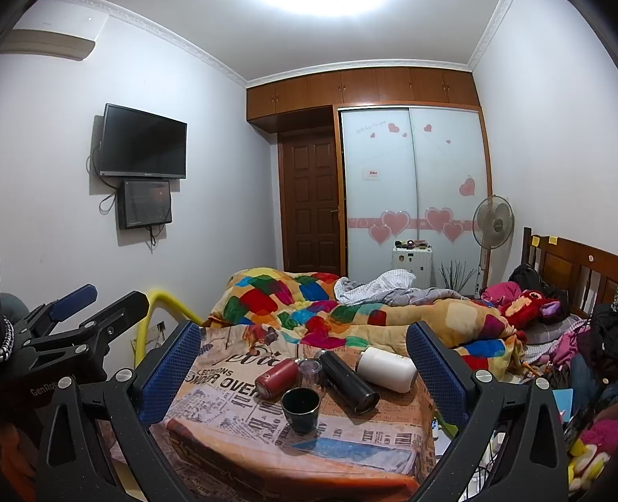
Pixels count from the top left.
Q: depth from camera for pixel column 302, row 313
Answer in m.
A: 1.15
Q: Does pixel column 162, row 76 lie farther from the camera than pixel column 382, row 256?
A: Nope.
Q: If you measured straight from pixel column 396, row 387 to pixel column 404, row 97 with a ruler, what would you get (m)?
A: 2.49
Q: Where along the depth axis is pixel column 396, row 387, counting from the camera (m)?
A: 0.46
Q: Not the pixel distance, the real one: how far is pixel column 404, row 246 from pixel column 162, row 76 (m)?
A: 2.46
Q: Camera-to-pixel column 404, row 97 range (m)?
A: 1.97
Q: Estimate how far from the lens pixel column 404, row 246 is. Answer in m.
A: 2.07
